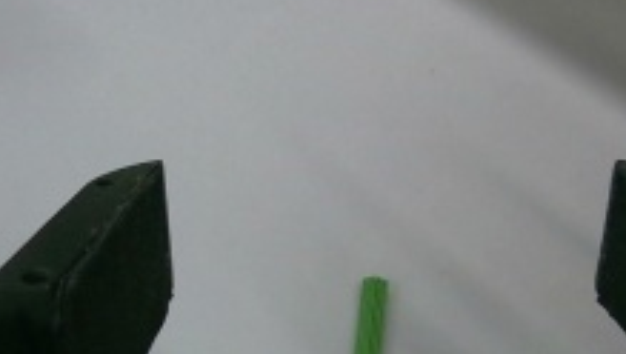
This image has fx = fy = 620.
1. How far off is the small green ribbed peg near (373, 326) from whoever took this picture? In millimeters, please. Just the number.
163
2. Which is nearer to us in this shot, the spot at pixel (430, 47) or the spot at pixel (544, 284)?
spot at pixel (544, 284)
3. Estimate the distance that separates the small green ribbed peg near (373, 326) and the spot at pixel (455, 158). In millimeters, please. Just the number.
59
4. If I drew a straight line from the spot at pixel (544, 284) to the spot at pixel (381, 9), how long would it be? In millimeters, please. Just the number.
112
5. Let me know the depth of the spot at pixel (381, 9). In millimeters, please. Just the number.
223
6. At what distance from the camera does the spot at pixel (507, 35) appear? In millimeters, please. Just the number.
212
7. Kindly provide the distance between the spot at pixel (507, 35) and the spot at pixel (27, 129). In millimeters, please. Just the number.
166
